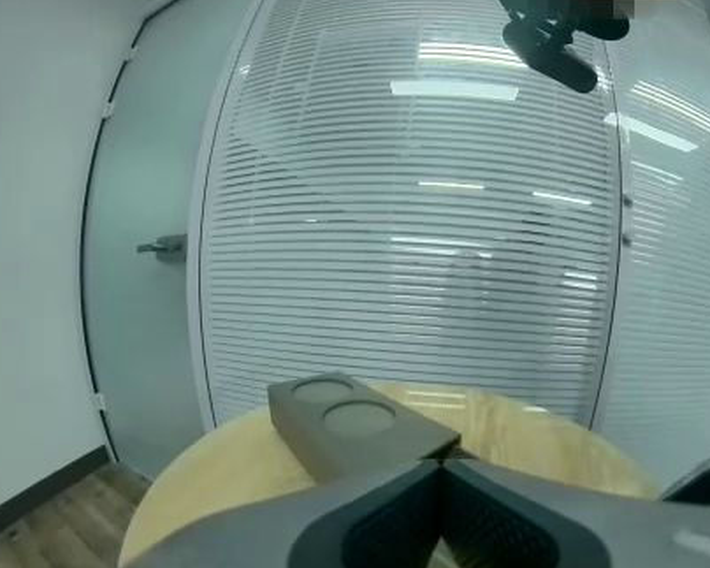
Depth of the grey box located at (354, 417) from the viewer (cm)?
27.6 centimeters

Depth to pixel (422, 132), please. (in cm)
59.4 centimeters

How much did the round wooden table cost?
I can't tell the table's price from the photo.

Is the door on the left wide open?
No, it's closed

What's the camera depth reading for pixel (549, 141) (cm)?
50.0 centimeters

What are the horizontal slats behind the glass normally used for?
Blocking light and giving privacy

